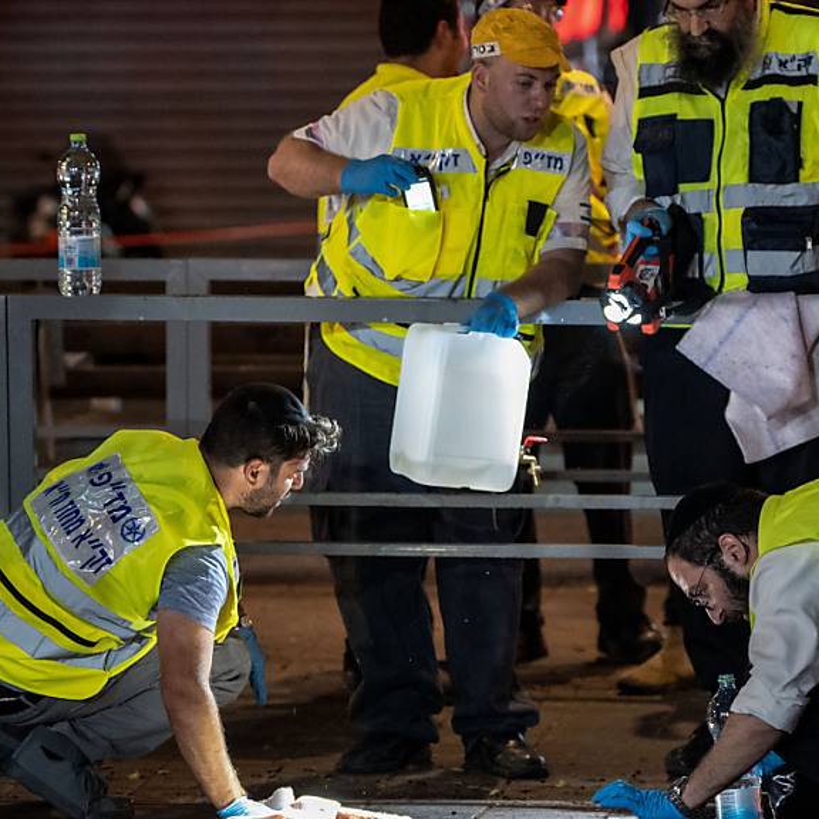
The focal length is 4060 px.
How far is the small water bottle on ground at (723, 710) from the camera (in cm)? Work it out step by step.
Edge pixels: (733, 674), (709, 733)
Real size ≈ 14.2 cm
Apparent size = √((733 - 709)² + (733 - 674)²) = 64 px
Depth = focal length · real size / apparent size = 4060 · 14.2 / 64 = 900.8 cm
